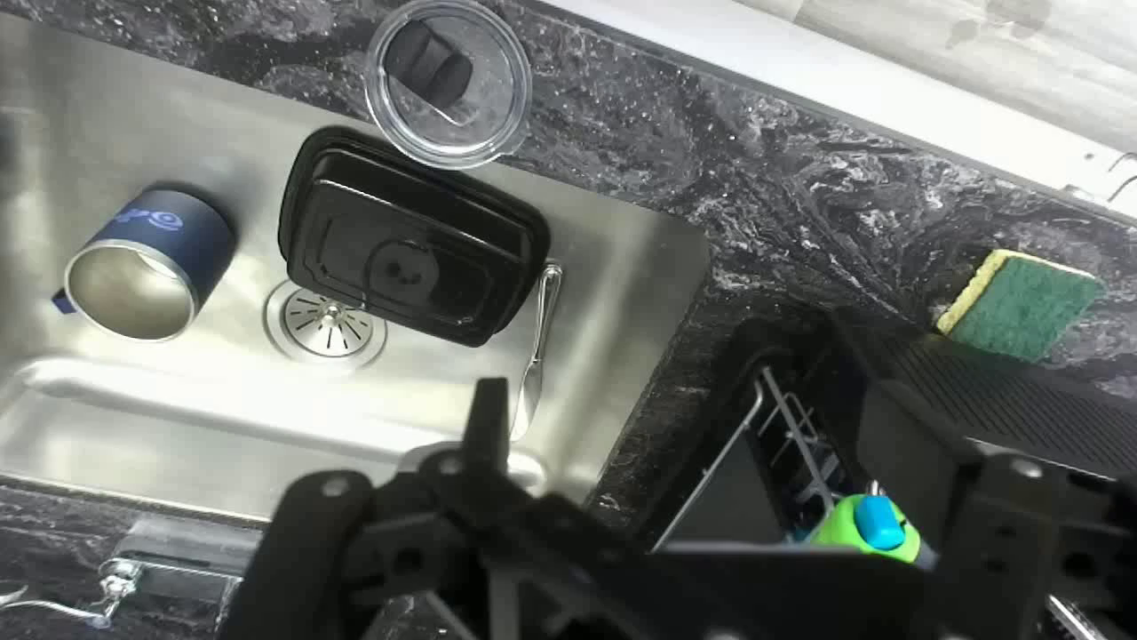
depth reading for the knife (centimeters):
68.9
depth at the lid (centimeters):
36.3
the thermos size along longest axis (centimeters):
13.0
